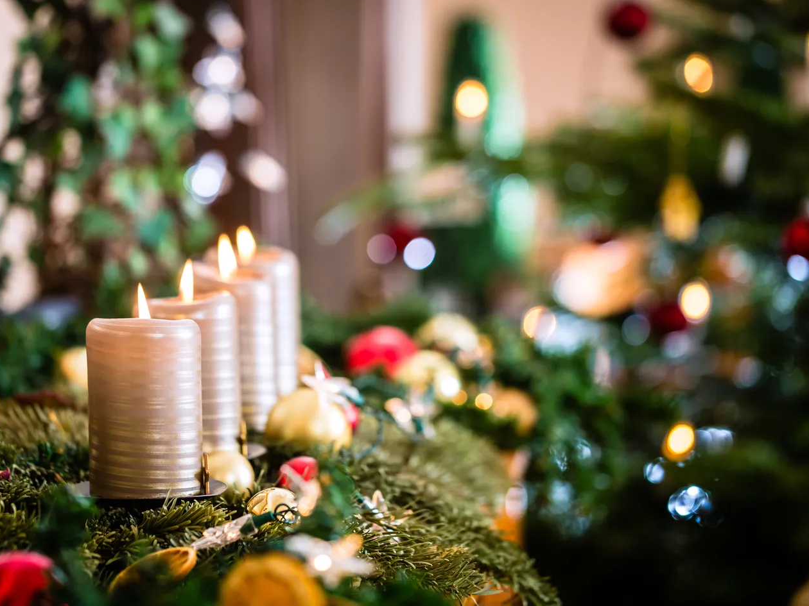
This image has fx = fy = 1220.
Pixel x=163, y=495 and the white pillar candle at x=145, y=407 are 49 millimetres apart.
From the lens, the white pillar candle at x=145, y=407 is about 647 millimetres away.
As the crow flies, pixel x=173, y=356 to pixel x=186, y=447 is 52 millimetres.
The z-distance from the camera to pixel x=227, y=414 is 723 millimetres.
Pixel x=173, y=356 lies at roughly 646 millimetres from the camera.
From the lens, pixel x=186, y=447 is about 659 millimetres away.
